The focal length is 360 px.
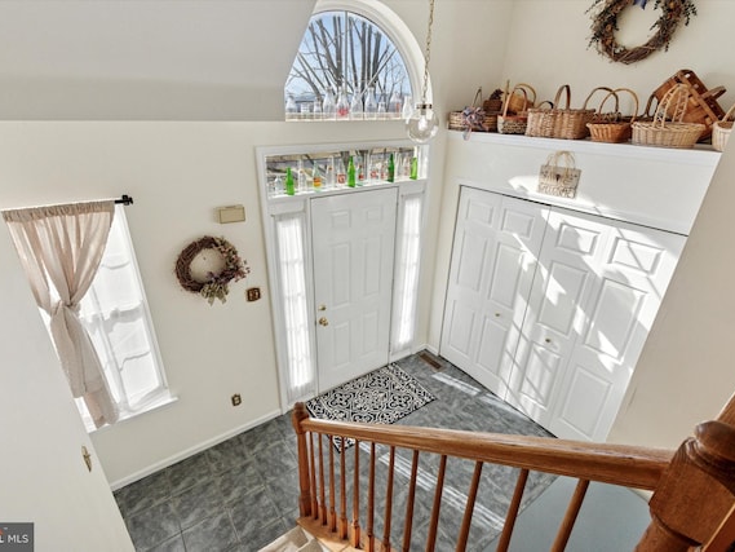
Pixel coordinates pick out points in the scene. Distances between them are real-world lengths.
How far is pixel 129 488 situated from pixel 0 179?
2.29 meters

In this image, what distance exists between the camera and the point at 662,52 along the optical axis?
2.44 m

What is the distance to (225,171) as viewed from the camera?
2399 millimetres

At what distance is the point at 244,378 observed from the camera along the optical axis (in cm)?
302

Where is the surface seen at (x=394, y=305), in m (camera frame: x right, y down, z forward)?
(0.28, 0.31, 3.79)

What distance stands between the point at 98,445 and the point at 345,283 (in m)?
2.20

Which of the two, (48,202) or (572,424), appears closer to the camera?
(48,202)

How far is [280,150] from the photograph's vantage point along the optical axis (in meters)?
2.56

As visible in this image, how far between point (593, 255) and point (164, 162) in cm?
298

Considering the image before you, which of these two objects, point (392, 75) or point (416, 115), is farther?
point (392, 75)

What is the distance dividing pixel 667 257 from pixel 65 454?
3.14m

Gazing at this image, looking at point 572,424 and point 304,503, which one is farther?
point 572,424

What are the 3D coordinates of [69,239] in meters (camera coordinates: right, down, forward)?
(-1.70, -0.21, 2.00)

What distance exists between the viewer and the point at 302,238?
2.93 m

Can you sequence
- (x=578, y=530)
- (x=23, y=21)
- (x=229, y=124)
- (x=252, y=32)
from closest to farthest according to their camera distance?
(x=23, y=21) < (x=252, y=32) < (x=578, y=530) < (x=229, y=124)

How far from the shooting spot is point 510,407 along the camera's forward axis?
138 inches

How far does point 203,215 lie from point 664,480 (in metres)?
2.54

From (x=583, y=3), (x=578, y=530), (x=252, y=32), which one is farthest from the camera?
(x=583, y=3)

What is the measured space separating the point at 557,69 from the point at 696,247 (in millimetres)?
2219

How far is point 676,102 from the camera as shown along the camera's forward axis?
7.30ft

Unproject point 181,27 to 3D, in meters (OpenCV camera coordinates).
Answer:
(-0.49, -0.65, 0.93)

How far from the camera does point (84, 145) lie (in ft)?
6.35

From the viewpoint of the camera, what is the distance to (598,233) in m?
2.61
